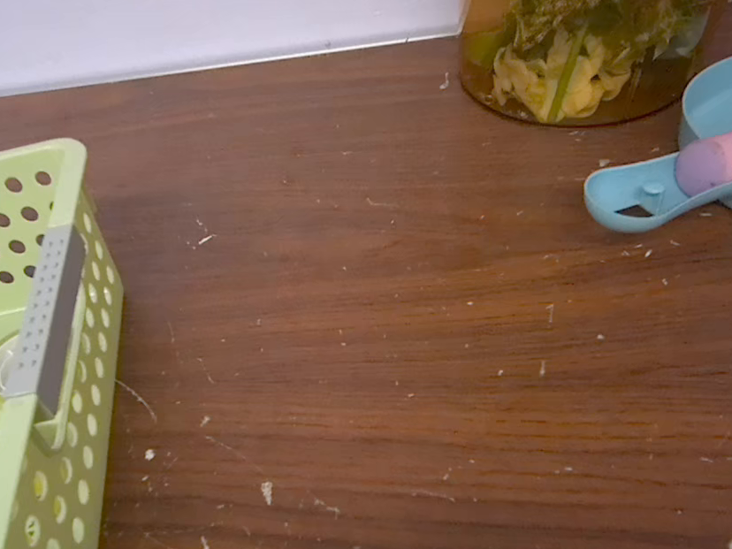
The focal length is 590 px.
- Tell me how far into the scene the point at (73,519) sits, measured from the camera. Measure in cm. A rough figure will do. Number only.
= 19
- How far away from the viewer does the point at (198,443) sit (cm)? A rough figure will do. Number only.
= 25
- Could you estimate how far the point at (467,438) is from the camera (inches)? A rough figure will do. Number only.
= 10
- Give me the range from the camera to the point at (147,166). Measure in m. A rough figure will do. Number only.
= 0.41
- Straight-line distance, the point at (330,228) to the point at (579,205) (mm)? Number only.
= 133
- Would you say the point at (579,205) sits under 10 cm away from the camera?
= No.
